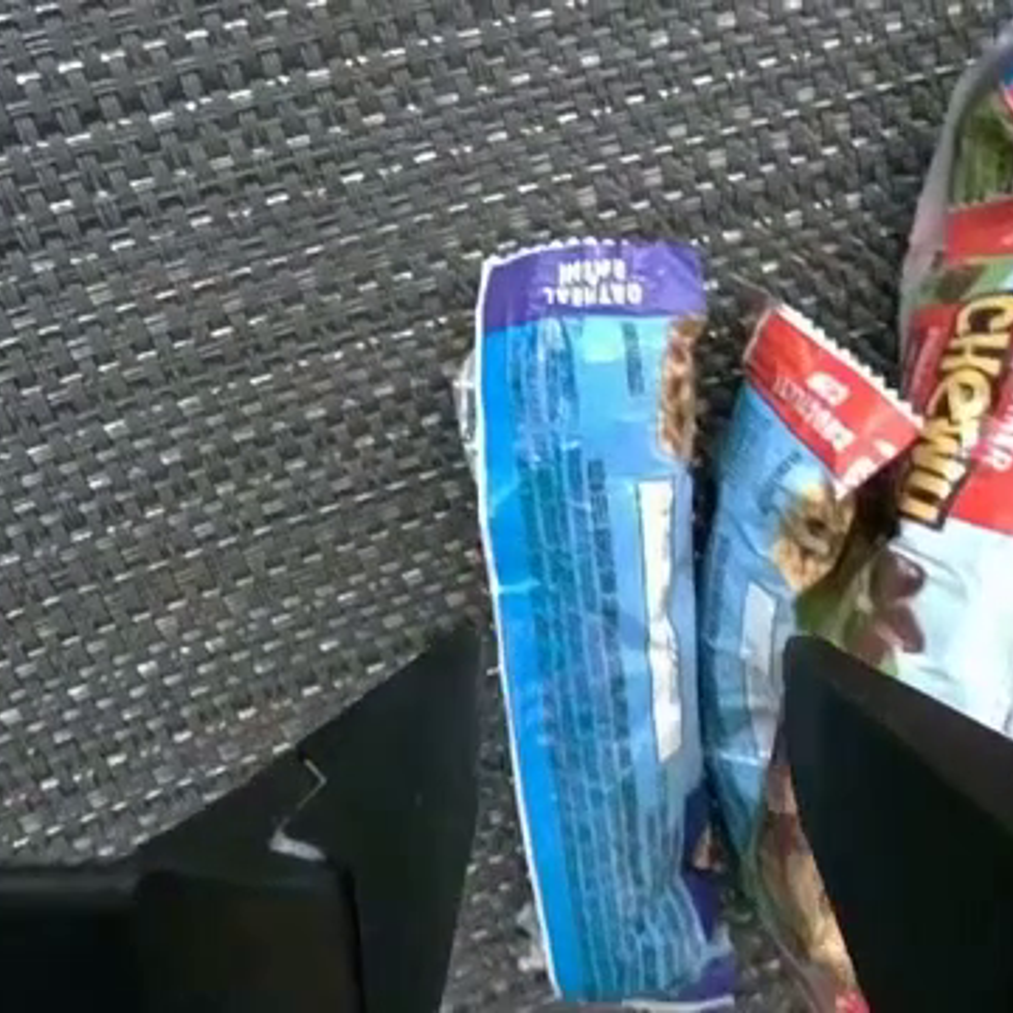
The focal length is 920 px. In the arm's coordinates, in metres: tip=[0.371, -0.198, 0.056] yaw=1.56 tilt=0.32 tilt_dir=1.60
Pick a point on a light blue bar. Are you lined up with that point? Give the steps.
Light blue bar: at (586, 676)
Spot straight below the gripper: (580, 609)
Offset right in the picture ≈ 0.001 m
Offset up in the picture ≈ -0.010 m
Picture right, in the arm's axes = (cos(yaw), sin(yaw)) = (cos(1.56), sin(1.56)) = (0.011, 1.000)
Picture up, in the arm's axes = (-sin(yaw), cos(yaw)) = (-1.000, 0.011)
Move = offset right * picture right + offset up * picture up = 0.001 * (0.011, 1.000) + (-0.010) * (-1.000, 0.011) = (0.010, 0.001) m
Target = tip + move = (0.371, -0.198) + (0.010, 0.001) = (0.381, -0.197) m
Distance to move = sqrt(0.010^2 + 0.001^2) = 0.010 m
Lined up (within 0.02 m)? 0.010 < 0.02, so yes
